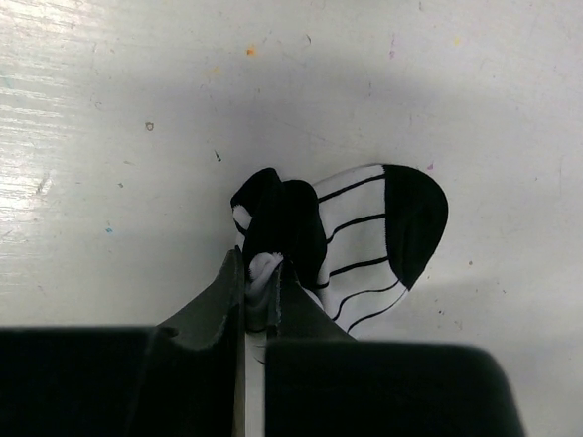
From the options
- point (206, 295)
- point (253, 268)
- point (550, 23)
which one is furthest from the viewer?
point (550, 23)

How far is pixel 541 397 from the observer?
0.294 m

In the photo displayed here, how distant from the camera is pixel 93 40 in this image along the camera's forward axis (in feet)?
0.381

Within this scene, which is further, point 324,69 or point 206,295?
point 324,69

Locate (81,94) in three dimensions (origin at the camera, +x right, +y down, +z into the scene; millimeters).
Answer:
(-66, -39, 120)

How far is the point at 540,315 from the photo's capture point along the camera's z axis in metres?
0.256

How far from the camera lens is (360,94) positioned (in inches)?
6.11

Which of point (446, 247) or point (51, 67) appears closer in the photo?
point (51, 67)

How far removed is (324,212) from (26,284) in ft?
0.374

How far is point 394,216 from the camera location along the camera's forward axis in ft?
0.573

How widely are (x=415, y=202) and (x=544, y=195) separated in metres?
0.094

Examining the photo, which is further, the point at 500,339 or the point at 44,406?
the point at 500,339

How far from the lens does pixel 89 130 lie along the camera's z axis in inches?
4.90

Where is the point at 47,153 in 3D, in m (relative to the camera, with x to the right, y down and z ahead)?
(-0.079, -0.021, 0.122)

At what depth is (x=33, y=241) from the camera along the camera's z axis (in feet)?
0.424

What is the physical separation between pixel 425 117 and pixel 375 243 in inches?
2.34

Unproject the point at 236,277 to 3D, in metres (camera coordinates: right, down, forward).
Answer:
(-0.016, 0.017, 0.112)

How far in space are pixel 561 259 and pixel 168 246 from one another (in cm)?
23.5

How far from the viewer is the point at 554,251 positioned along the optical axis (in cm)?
23.8

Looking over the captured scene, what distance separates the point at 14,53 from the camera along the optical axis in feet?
0.361

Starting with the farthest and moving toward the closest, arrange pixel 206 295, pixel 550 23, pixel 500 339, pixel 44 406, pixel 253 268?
pixel 500 339
pixel 550 23
pixel 253 268
pixel 206 295
pixel 44 406

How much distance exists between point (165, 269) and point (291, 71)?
0.089 meters

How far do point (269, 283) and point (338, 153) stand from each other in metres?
0.072
